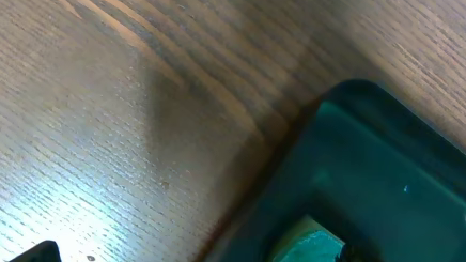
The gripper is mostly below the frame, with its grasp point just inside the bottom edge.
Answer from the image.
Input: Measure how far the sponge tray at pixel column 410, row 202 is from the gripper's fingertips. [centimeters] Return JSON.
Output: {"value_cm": 20.1}
